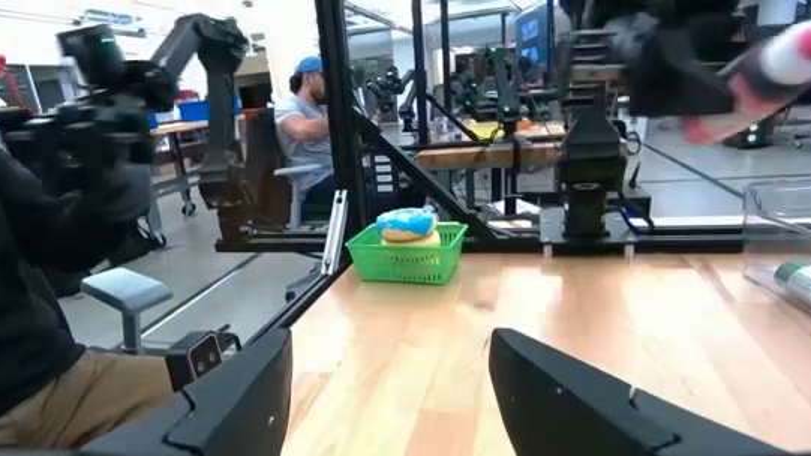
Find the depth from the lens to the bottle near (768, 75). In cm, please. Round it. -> 29 cm
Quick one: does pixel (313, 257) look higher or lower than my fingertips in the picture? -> higher
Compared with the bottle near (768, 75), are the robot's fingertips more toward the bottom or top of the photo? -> bottom
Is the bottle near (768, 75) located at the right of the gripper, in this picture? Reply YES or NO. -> YES
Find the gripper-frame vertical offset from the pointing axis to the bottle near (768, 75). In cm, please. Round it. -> 6 cm up
